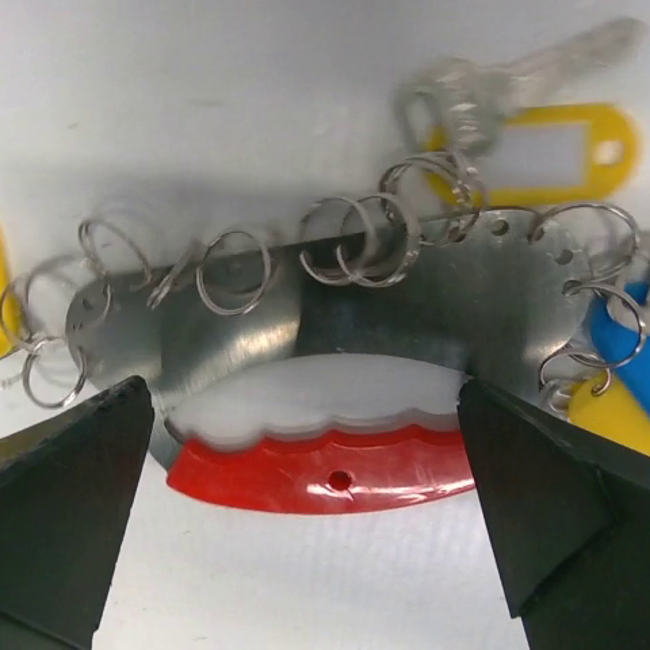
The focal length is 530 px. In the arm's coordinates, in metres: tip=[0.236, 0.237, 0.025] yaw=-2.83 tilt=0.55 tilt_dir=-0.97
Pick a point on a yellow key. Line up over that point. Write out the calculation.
Yellow key: at (582, 145)
Spot straight below the gripper: (312, 377)
Gap right in the picture: about 0.064 m
Gap up in the picture: about 0.066 m
Picture right, in the arm's axes = (cos(yaw), sin(yaw)) = (cos(-2.83), sin(-2.83)) = (-0.952, -0.307)
Picture up, in the arm's axes = (-sin(yaw), cos(yaw)) = (0.307, -0.952)
Move = gap right * picture right + gap up * picture up = 0.064 * (-0.952, -0.307) + 0.066 * (0.307, -0.952) = (-0.041, -0.082) m
New position = tip + move = (0.236, 0.237) + (-0.041, -0.082) = (0.195, 0.155) m
Length of the move = sqrt((-0.041)^2 + (-0.082)^2) = 0.092 m
Lined up before the move (within 0.02 m)? 0.092 >= 0.02, so no
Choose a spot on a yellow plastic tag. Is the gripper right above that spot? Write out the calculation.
Yellow plastic tag: at (610, 155)
Spot straight below the gripper: (312, 377)
Gap right in the picture: about 0.070 m
Gap up in the picture: about 0.065 m
Picture right, in the arm's axes = (cos(yaw), sin(yaw)) = (cos(-2.83), sin(-2.83)) = (-0.952, -0.307)
Picture up, in the arm's axes = (-sin(yaw), cos(yaw)) = (0.307, -0.952)
Move = gap right * picture right + gap up * picture up = 0.070 * (-0.952, -0.307) + 0.065 * (0.307, -0.952) = (-0.047, -0.083) m
New position = tip + move = (0.236, 0.237) + (-0.047, -0.083) = (0.189, 0.154) m
Length of the move = sqrt((-0.047)^2 + (-0.083)^2) = 0.095 m
Lined up (within 0.02 m)? 0.095 >= 0.02, so no
